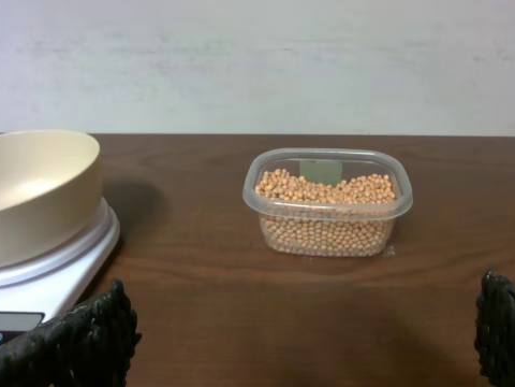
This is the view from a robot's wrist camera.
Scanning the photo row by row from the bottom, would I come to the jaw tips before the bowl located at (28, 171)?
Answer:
yes
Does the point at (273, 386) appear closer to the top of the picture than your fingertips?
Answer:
no
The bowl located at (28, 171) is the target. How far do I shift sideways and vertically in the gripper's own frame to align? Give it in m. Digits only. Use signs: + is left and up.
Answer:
(+0.290, -0.062)
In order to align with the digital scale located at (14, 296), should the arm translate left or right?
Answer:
left
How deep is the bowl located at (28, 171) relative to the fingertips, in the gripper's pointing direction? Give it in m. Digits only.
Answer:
0.270
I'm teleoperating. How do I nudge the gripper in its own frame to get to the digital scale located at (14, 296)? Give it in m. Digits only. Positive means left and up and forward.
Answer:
(+0.231, -0.121, +0.146)
